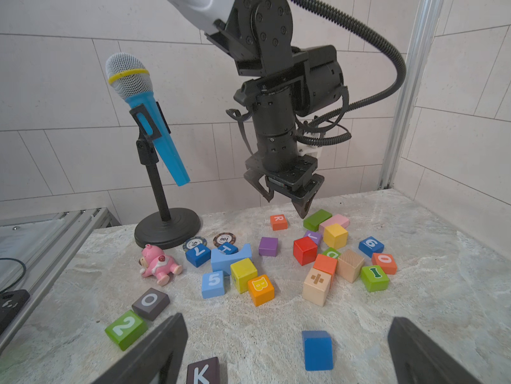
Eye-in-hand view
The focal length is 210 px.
Prompt: Would pushing the toy microphone at 126,71 away from the blue block at 315,339 send it rightward in this image?
Response: no

Prompt: From the viewpoint of someone standing in front of the camera but facing away from the lens, on which side, left or right, does the toy microphone at 126,71 sit relative to the blue block at 315,339?
Response: left

